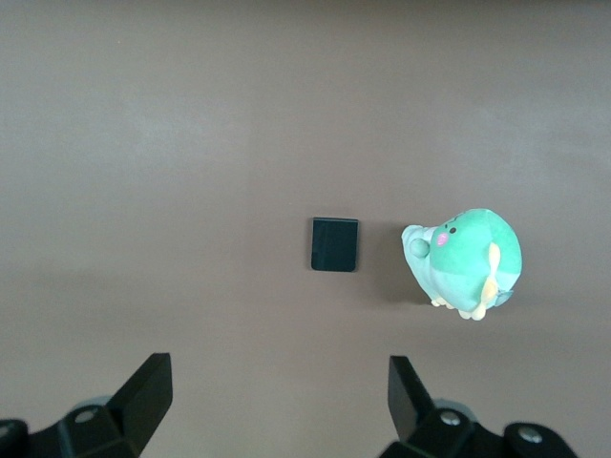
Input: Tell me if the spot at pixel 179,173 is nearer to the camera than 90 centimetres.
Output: yes
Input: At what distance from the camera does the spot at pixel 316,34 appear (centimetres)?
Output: 56.8 centimetres
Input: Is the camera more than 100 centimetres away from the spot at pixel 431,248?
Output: no
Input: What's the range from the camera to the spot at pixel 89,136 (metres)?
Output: 0.596 metres
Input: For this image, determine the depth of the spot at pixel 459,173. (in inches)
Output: 22.9 inches
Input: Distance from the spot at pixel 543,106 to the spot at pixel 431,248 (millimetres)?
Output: 315 millimetres
